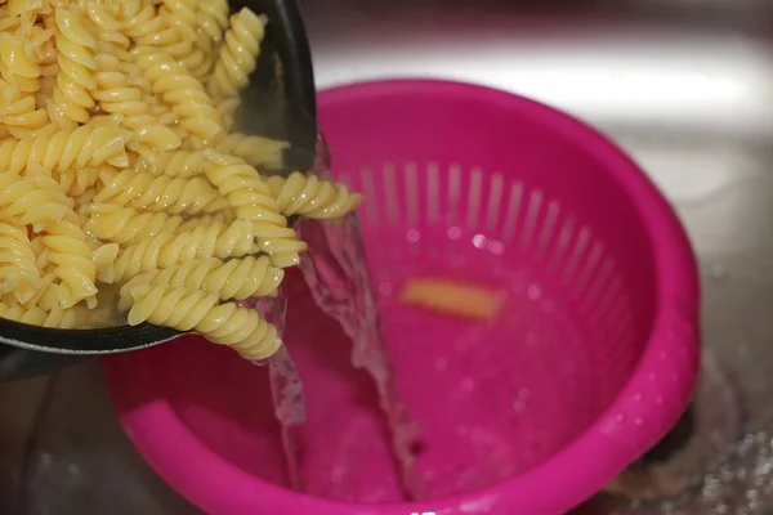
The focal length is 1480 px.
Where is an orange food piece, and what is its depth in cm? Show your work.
Pixel: (452, 298)
Edge pixels: (401, 290), (501, 305)
Size in the image = sqrt((501 - 401)^2 + (305 - 290)^2) = 101 px
Real size ≈ 4.3 cm
Distance = focal length * real size / size in the image = 1480 * 4.3 / 101 = 63.0 cm
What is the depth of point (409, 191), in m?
0.625
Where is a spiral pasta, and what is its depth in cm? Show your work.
Pixel: (215, 277)
Edge pixels: (126, 281), (284, 276)
Size in the image = sqrt((284 - 126)^2 + (281 - 276)^2) = 158 px
Real size ≈ 4.7 cm
Distance = focal length * real size / size in the image = 1480 * 4.7 / 158 = 44.0 cm
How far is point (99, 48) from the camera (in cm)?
45.8
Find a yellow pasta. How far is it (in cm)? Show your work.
Pixel: (183, 249)
Edge pixels: (106, 271), (254, 232)
Size in the image = sqrt((254 - 106)^2 + (271 - 232)^2) = 153 px
Real size ≈ 4.6 cm
Distance = focal length * real size / size in the image = 1480 * 4.6 / 153 = 44.5 cm
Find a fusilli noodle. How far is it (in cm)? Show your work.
Pixel: (205, 318)
Edge pixels: (132, 295), (281, 343)
Size in the image = sqrt((281 - 132)^2 + (343 - 295)^2) = 157 px
Real size ≈ 4.6 cm
Distance = focal length * real size / size in the image = 1480 * 4.6 / 157 = 43.4 cm
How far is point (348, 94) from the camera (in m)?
0.571
